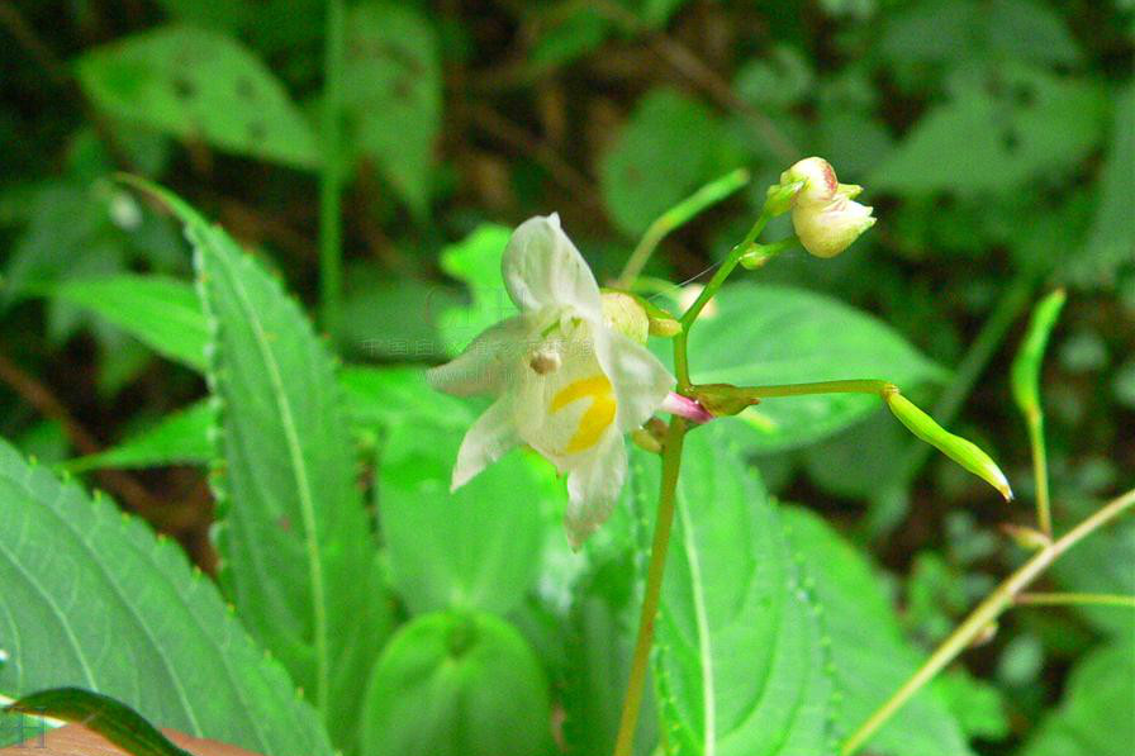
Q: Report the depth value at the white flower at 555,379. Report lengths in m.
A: 0.108 meters
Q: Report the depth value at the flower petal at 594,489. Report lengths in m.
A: 0.103 meters
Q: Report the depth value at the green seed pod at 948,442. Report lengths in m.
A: 0.100 meters
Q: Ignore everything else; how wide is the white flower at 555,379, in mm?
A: 16 millimeters
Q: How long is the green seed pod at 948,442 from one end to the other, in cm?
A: 1.1 centimeters
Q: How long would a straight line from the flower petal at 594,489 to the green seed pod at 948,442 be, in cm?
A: 2.4 centimeters
